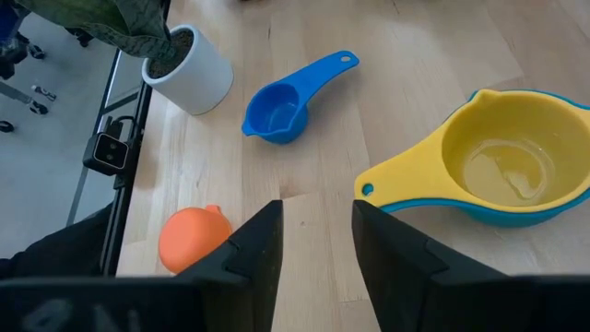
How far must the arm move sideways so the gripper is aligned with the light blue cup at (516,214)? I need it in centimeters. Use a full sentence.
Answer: Measured left/right from the fingertips, the light blue cup at (516,214) sits 11.4cm to the right.
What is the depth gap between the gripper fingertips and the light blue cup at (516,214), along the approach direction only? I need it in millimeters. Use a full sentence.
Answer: Along the tool axis, the light blue cup at (516,214) sits beyond the tool tip by 51mm.
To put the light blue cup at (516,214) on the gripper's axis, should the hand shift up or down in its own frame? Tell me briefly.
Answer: The gripper should go down.
